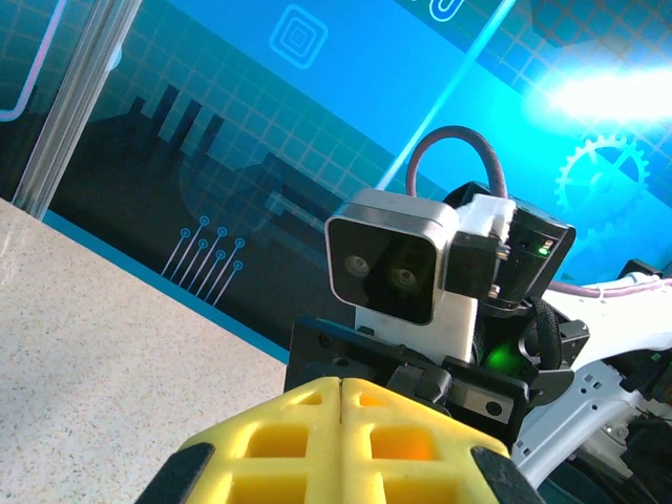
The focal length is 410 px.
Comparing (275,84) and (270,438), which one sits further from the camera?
(275,84)

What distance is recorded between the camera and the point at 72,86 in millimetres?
640

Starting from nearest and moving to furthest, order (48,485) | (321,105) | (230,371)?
(48,485) → (230,371) → (321,105)

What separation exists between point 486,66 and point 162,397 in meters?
0.67

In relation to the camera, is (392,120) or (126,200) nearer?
(392,120)

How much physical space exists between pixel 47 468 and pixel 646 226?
90.6 centimetres

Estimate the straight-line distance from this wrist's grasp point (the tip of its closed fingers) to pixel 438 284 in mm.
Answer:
65

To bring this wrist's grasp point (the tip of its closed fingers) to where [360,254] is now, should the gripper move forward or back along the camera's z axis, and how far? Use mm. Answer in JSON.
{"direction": "forward", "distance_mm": 59}

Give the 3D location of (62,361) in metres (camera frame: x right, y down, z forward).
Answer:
(-0.314, 0.127, 0.465)

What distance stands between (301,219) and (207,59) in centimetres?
30.1

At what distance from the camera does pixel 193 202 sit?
71.8 cm

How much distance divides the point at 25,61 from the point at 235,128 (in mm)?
292

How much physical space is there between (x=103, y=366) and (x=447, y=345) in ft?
1.56

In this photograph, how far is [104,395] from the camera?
461 millimetres

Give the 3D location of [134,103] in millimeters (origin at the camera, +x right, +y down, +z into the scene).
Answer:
(-334, -246, 674)

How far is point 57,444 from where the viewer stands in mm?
386

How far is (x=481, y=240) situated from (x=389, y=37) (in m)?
0.60

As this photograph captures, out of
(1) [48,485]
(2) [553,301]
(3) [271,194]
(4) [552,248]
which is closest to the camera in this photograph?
(4) [552,248]

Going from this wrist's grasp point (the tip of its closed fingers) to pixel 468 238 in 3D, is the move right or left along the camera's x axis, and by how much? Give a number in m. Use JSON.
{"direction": "right", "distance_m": 0.043}

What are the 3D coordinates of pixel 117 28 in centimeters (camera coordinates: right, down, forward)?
(-33.9, -34.5, 62.6)

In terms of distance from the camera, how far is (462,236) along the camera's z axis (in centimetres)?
13.7

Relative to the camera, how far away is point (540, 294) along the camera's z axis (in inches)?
9.85

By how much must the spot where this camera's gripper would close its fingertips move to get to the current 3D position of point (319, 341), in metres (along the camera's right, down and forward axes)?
(-0.008, 0.005, 0.082)

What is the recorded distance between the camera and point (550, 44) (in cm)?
63.0

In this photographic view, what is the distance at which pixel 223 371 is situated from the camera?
0.61 metres

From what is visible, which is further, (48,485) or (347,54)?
(347,54)

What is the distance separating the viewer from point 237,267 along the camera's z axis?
2.454 ft
